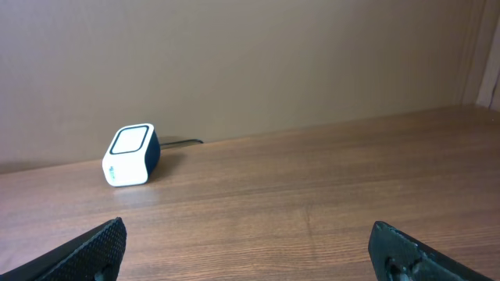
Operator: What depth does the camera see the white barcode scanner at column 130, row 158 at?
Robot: 48.9 cm
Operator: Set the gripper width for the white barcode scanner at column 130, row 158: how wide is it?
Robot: 11.0 cm
